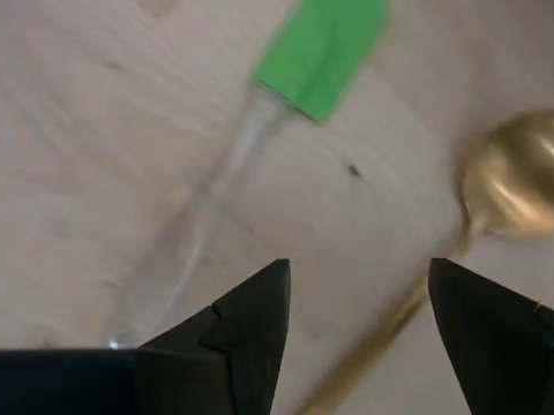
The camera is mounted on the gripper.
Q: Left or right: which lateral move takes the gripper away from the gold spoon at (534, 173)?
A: left
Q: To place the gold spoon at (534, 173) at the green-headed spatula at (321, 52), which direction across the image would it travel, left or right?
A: left
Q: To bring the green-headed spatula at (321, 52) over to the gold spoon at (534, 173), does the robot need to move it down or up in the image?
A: down
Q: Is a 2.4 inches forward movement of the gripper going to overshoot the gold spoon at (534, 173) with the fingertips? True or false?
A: True
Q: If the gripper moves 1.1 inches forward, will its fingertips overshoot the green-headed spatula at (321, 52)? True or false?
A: False
